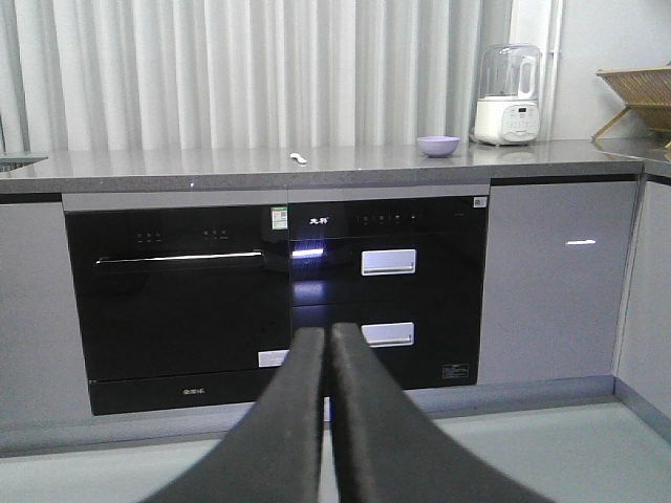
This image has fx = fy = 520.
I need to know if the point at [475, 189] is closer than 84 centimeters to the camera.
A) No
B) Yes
A) No
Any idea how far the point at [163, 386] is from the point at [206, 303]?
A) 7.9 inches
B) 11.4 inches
B) 11.4 inches
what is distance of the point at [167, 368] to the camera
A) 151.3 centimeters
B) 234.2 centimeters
A) 151.3 centimeters
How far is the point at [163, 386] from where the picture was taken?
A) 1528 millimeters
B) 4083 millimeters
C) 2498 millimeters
A) 1528 millimeters
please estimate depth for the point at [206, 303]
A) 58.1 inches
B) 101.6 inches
A) 58.1 inches
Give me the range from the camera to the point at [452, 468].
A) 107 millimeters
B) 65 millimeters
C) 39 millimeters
B) 65 millimeters
